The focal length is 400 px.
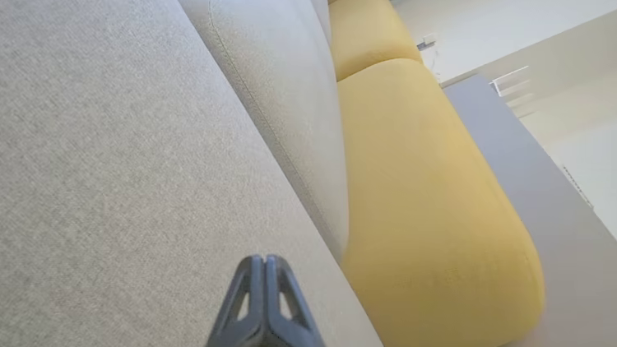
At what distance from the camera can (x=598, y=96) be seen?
190.6 cm

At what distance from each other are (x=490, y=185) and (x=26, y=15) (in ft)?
3.081

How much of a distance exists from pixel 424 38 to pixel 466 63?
1.792 ft

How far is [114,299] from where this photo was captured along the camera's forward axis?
0.563ft

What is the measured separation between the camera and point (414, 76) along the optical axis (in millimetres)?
1506

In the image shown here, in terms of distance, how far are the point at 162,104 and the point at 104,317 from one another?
0.156 meters

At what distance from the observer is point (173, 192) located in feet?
0.798

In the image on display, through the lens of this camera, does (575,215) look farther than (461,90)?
No

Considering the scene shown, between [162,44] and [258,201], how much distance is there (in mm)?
148

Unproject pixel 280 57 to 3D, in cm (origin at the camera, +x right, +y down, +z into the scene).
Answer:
(-5.2, -20.5, 75.0)

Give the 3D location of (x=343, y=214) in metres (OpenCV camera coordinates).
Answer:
(0.073, 0.087, 0.861)

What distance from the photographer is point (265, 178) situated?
402 mm

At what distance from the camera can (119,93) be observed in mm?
233

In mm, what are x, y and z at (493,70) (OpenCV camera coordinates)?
(822, -455, 1980)

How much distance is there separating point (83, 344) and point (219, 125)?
22.7 cm

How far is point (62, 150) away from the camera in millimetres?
177

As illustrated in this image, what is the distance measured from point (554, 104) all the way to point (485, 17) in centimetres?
65.6

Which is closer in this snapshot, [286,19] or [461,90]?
[286,19]

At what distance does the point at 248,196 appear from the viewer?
1.111ft

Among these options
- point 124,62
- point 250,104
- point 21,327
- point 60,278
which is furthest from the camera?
point 250,104

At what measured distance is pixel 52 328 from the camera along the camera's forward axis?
0.460ft

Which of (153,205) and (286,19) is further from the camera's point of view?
(286,19)

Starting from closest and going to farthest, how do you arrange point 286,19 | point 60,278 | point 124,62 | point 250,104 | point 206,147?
point 60,278 < point 124,62 < point 206,147 < point 250,104 < point 286,19
